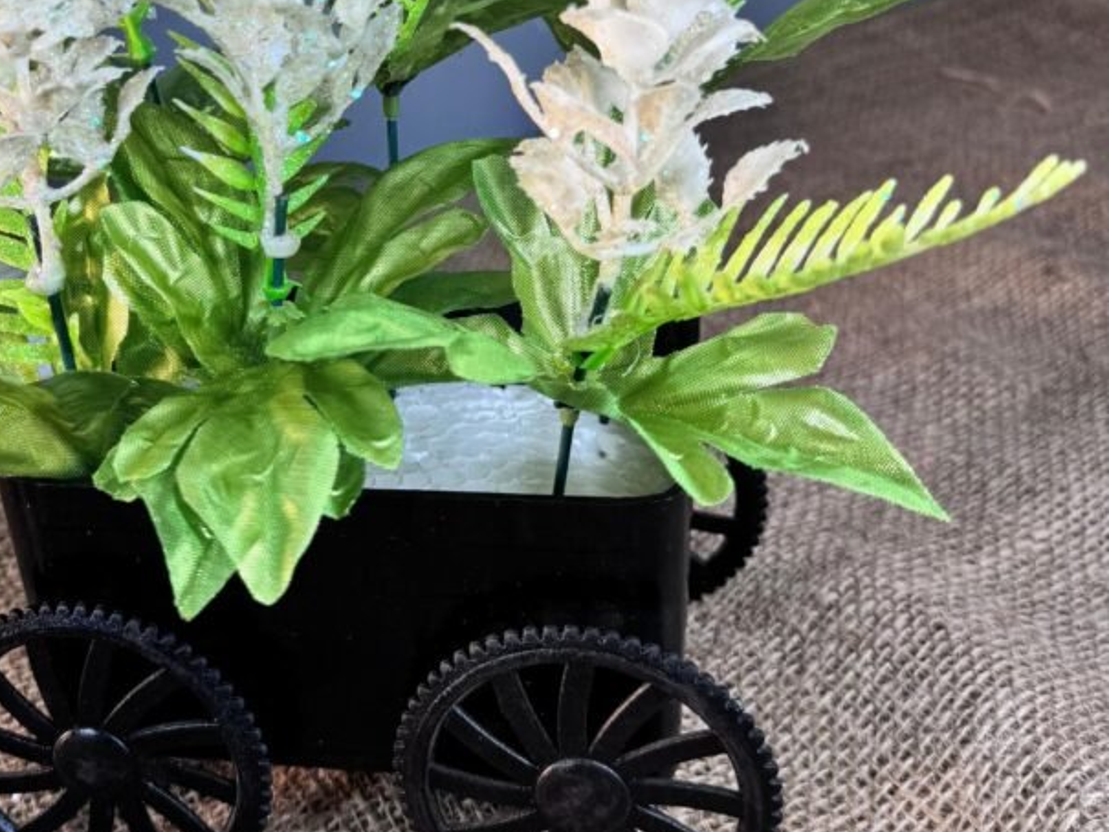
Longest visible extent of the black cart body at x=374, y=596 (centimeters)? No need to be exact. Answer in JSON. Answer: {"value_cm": 11}
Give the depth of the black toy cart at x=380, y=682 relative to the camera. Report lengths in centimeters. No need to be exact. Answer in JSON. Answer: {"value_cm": 45}
